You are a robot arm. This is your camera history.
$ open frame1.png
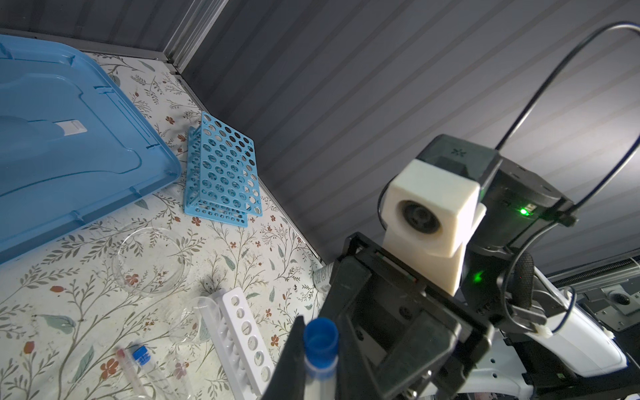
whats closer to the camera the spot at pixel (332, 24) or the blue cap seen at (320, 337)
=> Should be the blue cap seen at (320, 337).
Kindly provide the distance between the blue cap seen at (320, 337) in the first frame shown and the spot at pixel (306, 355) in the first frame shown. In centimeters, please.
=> About 0.7 centimetres, straight-line.
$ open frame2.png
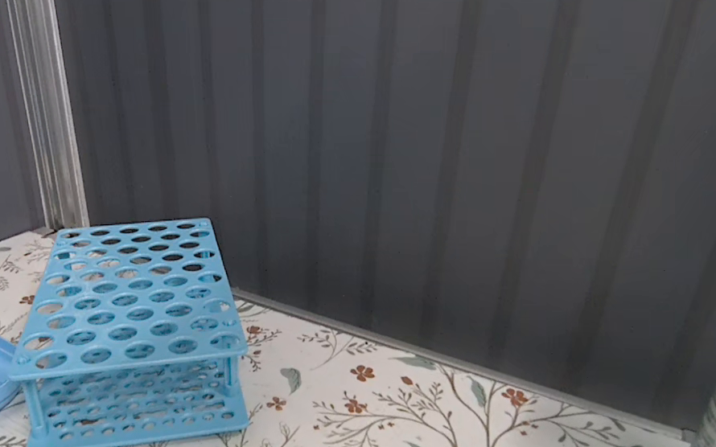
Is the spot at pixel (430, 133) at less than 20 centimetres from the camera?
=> no
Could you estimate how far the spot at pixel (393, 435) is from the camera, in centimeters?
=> Estimated at 32.0 centimetres.
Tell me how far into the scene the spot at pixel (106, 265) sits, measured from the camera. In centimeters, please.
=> I'd say 37.1 centimetres.
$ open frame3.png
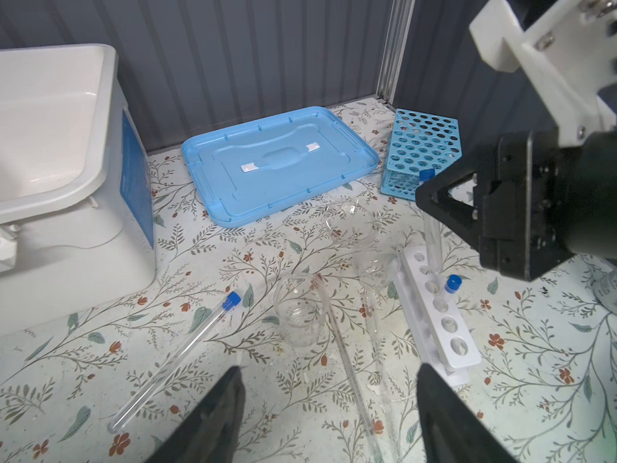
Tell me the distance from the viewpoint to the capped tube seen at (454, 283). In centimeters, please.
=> The camera is 25.7 centimetres from the capped tube seen at (454, 283).
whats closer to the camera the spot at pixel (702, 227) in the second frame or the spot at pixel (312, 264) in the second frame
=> It's the spot at pixel (702, 227) in the second frame.
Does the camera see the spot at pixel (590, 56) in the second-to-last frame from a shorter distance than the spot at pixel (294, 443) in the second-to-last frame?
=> no
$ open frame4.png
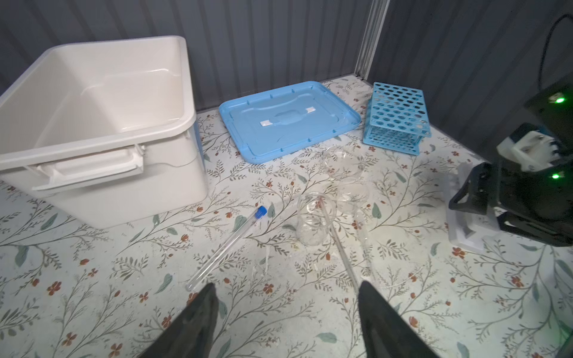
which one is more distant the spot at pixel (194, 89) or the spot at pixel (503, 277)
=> The more distant is the spot at pixel (194, 89).
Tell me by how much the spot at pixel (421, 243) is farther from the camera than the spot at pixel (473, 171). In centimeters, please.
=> Roughly 4.4 centimetres.
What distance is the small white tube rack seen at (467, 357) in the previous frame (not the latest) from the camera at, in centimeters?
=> 25.1 centimetres, roughly.
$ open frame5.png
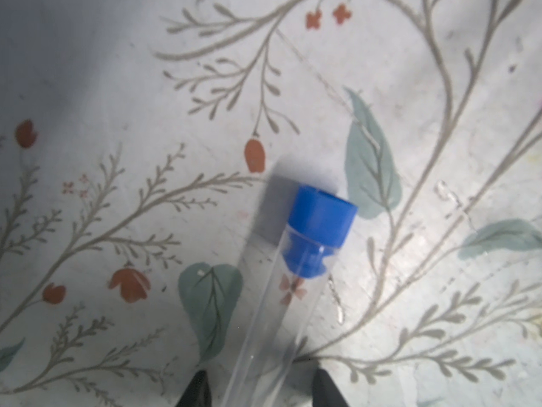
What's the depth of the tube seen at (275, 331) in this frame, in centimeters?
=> It's about 8.9 centimetres away.
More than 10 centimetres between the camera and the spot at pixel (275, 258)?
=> no
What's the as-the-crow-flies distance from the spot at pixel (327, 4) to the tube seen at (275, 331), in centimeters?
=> Roughly 8.5 centimetres in a straight line.
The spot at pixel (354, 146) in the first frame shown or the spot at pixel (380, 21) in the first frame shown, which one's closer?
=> The spot at pixel (380, 21) in the first frame shown is the nearer one.
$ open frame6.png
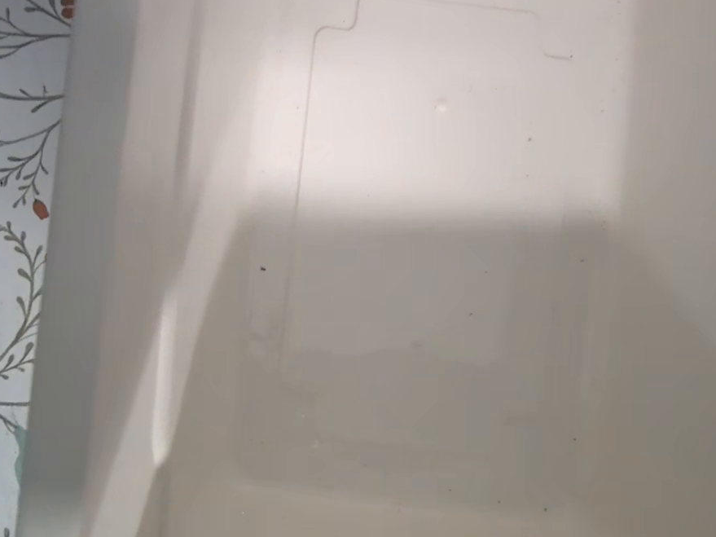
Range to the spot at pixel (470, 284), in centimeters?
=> The camera is 29.5 centimetres from the spot at pixel (470, 284).
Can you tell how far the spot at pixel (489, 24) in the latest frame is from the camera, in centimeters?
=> About 30.8 centimetres from the camera.
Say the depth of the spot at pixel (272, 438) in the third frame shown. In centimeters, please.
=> Roughly 25.7 centimetres from the viewpoint.
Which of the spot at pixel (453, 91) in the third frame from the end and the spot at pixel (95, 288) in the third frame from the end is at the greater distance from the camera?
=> The farther one is the spot at pixel (453, 91) in the third frame from the end.
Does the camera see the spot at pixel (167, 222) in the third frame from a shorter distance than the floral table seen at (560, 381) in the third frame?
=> no
